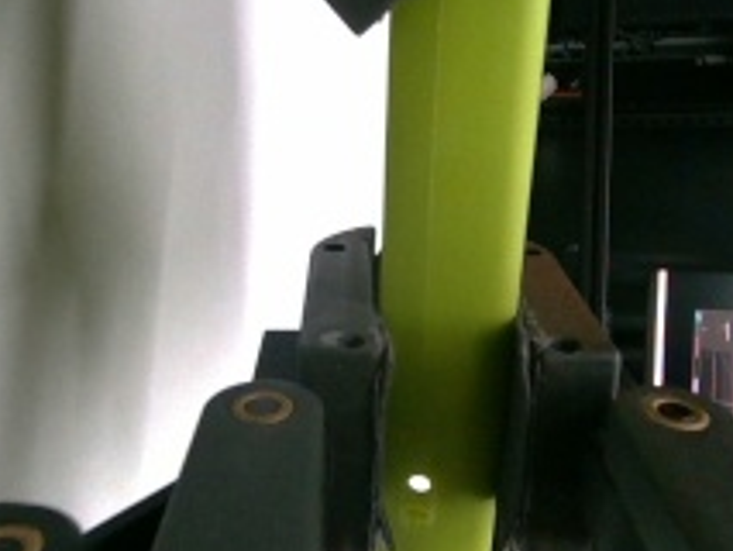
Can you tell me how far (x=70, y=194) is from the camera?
0.127 metres

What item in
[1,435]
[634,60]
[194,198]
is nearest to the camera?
[1,435]

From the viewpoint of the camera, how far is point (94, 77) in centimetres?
13.2

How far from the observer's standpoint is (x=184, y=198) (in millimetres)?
163

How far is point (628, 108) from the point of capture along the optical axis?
161.5cm

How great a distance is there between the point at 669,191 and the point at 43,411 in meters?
1.588

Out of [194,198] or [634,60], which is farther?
[634,60]

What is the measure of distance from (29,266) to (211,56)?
74 millimetres

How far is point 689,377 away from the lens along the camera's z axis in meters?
1.630

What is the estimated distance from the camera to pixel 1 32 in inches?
4.37

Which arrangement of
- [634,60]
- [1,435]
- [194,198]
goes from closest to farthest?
[1,435], [194,198], [634,60]

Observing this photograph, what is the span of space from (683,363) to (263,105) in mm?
1606

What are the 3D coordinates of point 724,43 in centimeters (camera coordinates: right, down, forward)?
(76.9, -50.0, 159.2)

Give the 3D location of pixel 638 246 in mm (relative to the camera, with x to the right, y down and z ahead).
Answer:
(553, -61, 1532)

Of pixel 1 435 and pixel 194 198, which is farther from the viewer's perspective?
pixel 194 198

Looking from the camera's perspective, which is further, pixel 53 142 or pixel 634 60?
pixel 634 60

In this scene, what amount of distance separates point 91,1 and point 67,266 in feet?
0.156

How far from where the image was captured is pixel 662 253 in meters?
1.518

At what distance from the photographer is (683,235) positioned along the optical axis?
1517mm

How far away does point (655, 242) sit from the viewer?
5.007 ft

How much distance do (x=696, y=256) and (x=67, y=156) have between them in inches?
60.94

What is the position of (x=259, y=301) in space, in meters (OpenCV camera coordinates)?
(-0.029, 0.007, 0.202)

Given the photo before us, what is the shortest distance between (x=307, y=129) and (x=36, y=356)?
12.8 cm
